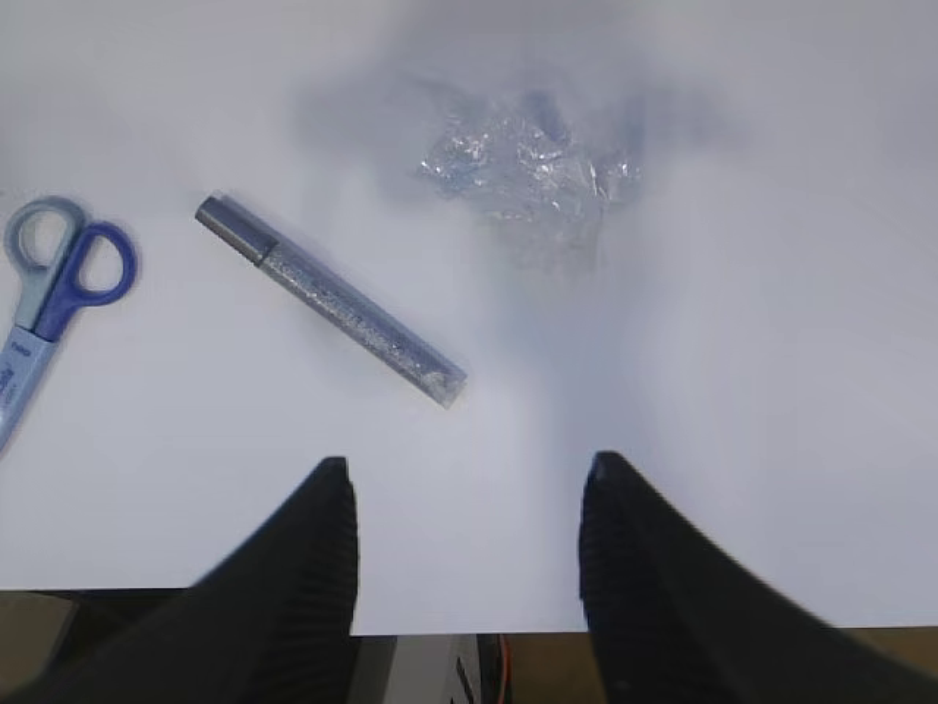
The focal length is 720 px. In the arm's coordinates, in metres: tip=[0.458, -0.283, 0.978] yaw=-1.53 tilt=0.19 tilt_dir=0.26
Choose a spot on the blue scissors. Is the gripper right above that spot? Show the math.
Blue scissors: at (53, 297)
Going straight down, the gripper lands at: (474, 280)
Gap right in the image ≈ -0.176 m
Gap up in the image ≈ -0.007 m
Image right, in the arm's axes = (cos(yaw), sin(yaw)) = (cos(-1.53), sin(-1.53)) = (0.041, -0.999)
Image up, in the arm's axes = (-sin(yaw), cos(yaw)) = (0.999, 0.041)
Move = gap right × image right + gap up × image up = -0.176 × (0.041, -0.999) + (-0.007) × (0.999, 0.041) = (-0.014, 0.176) m
Target = tip + move = (0.458, -0.283) + (-0.014, 0.176) = (0.444, -0.107) m
Length of the move = √((-0.014)² + 0.176²) = 0.177 m
Lined up (within 0.02 m)? 0.177 ≥ 0.02, so no
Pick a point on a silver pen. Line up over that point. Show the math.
Silver pen: at (268, 250)
Going straight down, the gripper lands at: (474, 280)
Gap right in the image ≈ -0.084 m
Gap up in the image ≈ 0.014 m
Image right, in the arm's axes = (cos(yaw), sin(yaw)) = (cos(-1.53), sin(-1.53)) = (0.041, -0.999)
Image up, in the arm's axes = (-sin(yaw), cos(yaw)) = (0.999, 0.041)
Move = gap right × image right + gap up × image up = -0.084 × (0.041, -0.999) + 0.014 × (0.999, 0.041) = (0.011, 0.084) m
Target = tip + move = (0.458, -0.283) + (0.011, 0.084) = (0.469, -0.199) m
Length of the move = √(0.011² + 0.084²) = 0.085 m
Lined up before the move (within 0.02 m)? 0.085 ≥ 0.02, so no
